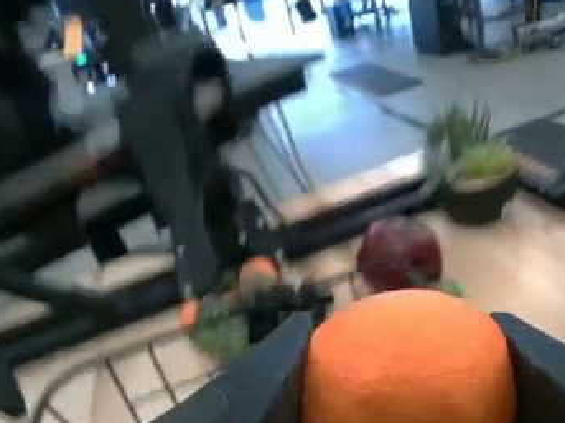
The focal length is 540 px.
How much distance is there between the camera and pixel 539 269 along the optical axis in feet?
1.597

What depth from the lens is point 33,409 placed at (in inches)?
20.30

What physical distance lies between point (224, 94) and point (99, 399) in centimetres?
37.9

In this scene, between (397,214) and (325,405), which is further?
(397,214)

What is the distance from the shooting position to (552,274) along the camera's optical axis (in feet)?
1.554

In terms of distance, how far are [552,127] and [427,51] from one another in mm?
2497

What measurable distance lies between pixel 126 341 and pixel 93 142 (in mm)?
407

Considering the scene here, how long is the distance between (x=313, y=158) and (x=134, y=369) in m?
2.911

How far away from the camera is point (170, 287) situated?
2.026ft

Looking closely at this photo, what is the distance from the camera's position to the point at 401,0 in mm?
5371

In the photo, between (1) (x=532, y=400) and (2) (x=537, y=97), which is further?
(2) (x=537, y=97)

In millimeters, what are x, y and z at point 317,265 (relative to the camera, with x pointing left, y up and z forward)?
(-41, -62, 611)

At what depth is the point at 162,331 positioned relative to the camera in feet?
1.889

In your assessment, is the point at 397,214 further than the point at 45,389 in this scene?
Yes

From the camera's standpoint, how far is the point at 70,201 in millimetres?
227

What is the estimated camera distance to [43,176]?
0.697 ft

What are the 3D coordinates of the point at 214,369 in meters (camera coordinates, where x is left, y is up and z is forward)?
(0.060, -0.144, 0.495)
